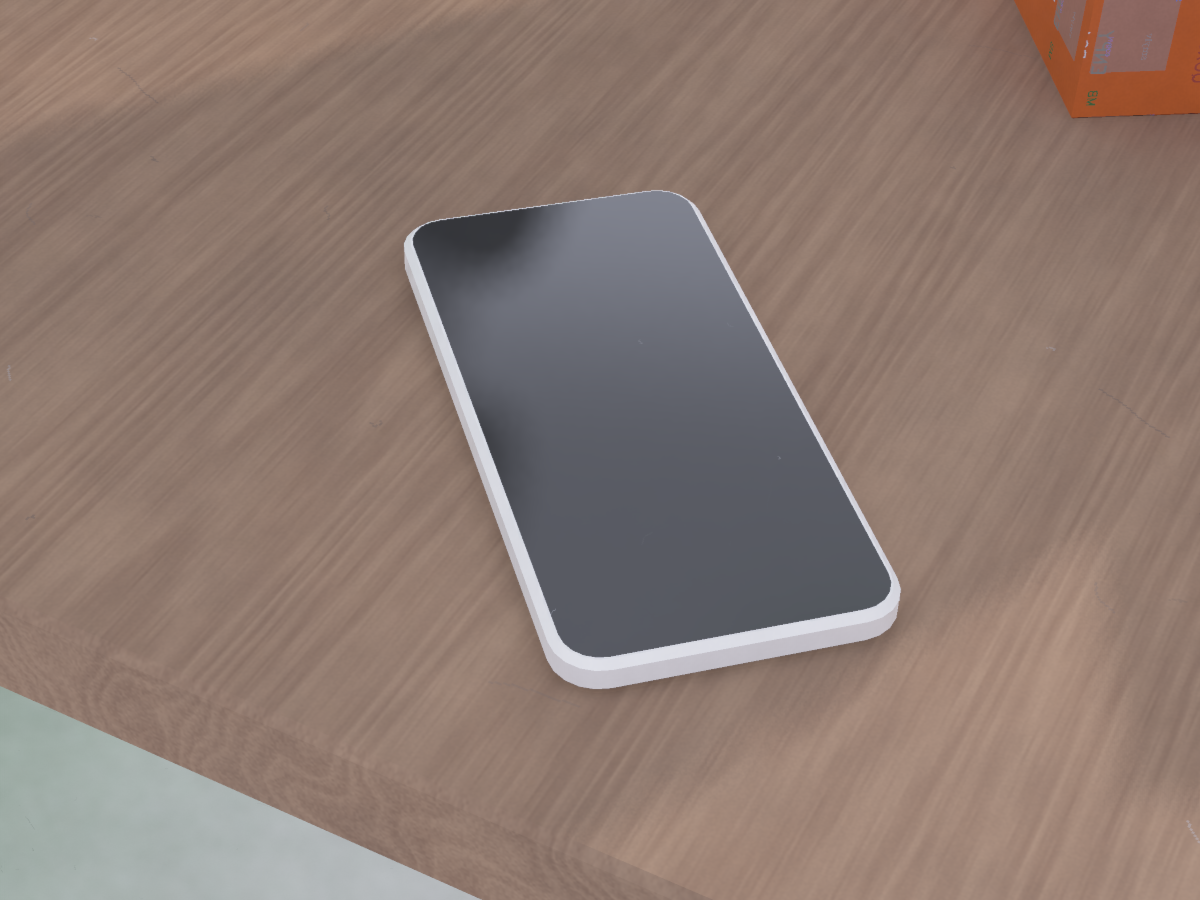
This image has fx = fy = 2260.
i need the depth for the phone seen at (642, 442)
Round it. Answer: 19 in
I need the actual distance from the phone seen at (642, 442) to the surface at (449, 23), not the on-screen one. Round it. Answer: 7 in
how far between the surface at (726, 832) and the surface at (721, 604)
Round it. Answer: 2 in
